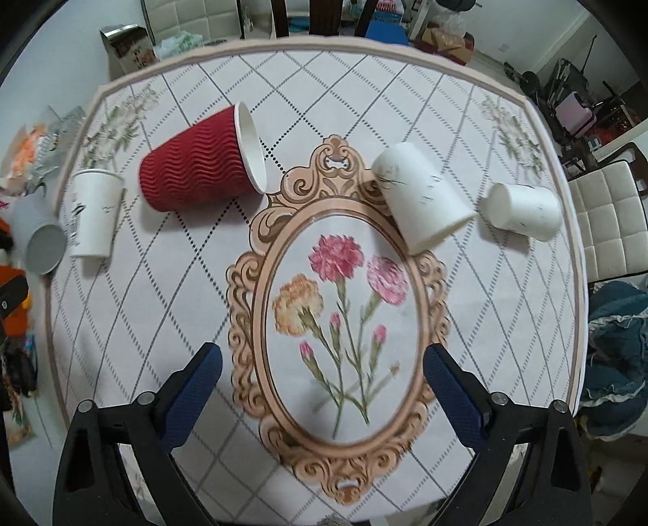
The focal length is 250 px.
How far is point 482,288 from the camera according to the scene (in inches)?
9.20

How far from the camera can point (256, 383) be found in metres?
0.205

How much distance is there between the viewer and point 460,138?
25.7cm

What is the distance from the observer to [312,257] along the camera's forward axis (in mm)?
223

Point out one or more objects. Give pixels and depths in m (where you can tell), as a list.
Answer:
- white cup [423, 198]: 0.176 m
- red ribbed paper cup [202, 164]: 0.157 m
- white padded chair [607, 226]
- table [506, 307]: 0.234 m

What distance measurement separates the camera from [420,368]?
0.715 ft

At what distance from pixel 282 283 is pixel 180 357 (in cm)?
12.4

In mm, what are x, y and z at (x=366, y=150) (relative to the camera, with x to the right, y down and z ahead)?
(48, -132, 241)

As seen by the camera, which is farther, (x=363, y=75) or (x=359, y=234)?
(x=363, y=75)

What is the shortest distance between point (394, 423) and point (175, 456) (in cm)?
24.0

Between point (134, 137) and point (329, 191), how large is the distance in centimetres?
27.6

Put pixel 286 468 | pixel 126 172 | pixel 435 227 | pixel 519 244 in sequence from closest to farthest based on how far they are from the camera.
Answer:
pixel 435 227 < pixel 286 468 < pixel 126 172 < pixel 519 244

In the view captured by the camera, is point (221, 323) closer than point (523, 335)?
Yes

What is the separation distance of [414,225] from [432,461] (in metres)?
0.259

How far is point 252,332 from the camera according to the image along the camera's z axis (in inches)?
8.28

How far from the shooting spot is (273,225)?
223 millimetres

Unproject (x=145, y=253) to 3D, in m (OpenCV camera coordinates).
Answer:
(-0.181, -0.022, 0.210)

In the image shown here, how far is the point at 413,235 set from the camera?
0.187 meters
